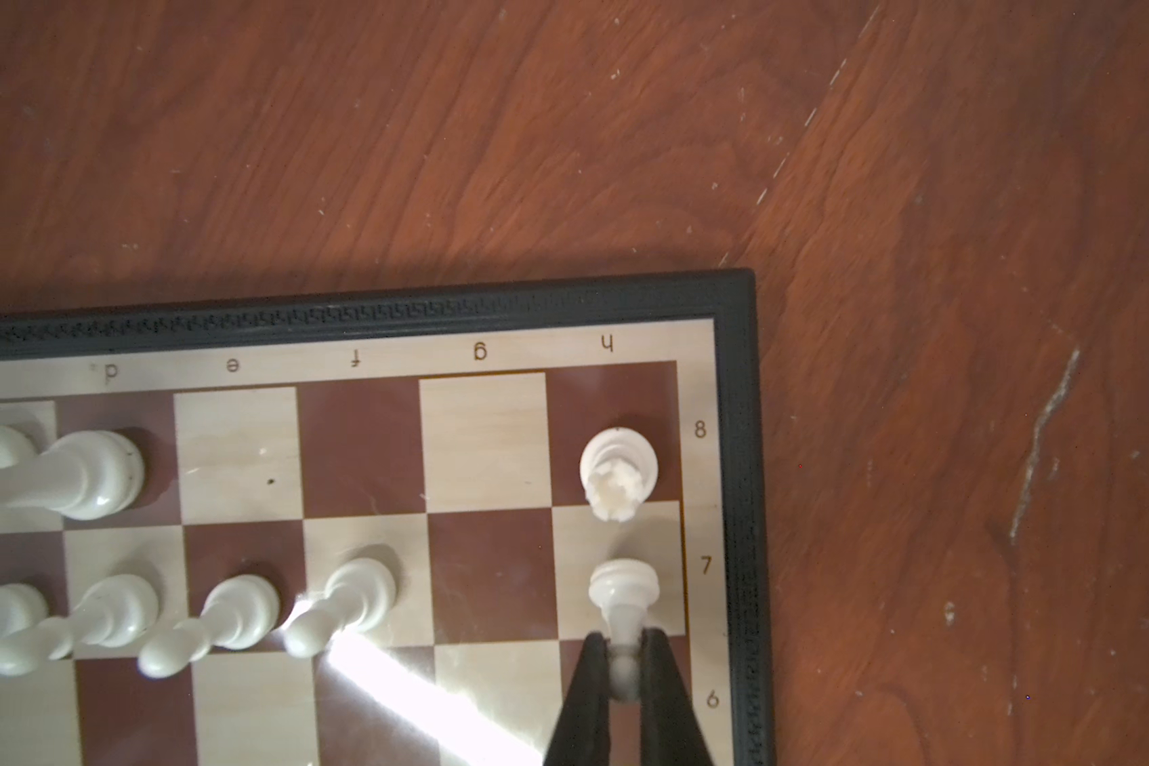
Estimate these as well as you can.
Prompt: A vertical partition drawn in the image halfway between the white chessmen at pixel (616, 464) and the white pawn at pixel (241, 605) splits the picture in two. Which part holds the white pawn: left or right? Answer in JSON.
Response: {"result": "left"}

Prompt: After rotating the photo 90 degrees counterclockwise, is the white chessmen lower or higher than the white pawn? Answer in JSON.
Response: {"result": "higher"}

Prompt: If a waterline drawn on the image rose steadily from its bottom edge, which of the white chessmen or the white pawn would it reach first? Answer in JSON.
Response: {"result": "the white pawn"}

